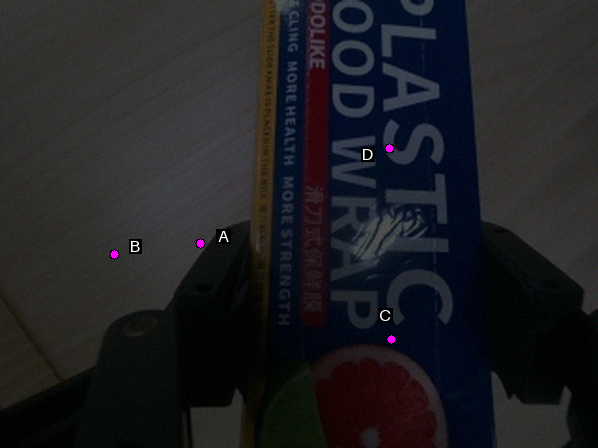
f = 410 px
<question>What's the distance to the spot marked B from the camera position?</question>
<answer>approximately 24.5 centimeters</answer>
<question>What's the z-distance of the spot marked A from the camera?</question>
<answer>approximately 25.1 centimeters</answer>
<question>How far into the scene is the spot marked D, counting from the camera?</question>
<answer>approximately 9.6 centimeters</answer>
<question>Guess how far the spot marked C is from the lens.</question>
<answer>approximately 8.5 centimeters</answer>
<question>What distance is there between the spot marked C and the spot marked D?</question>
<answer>approximately 4.4 centimeters</answer>
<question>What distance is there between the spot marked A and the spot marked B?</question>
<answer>approximately 5.0 centimeters</answer>
